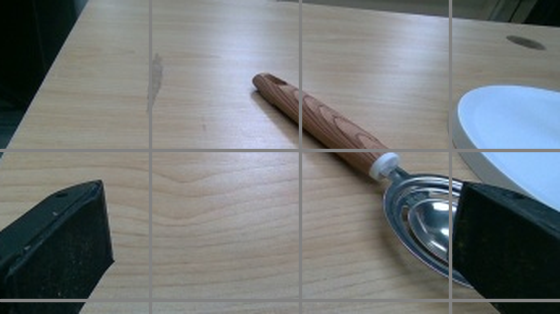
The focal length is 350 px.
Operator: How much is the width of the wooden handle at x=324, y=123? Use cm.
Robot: 1.8
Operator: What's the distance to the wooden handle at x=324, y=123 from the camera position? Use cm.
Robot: 20.9
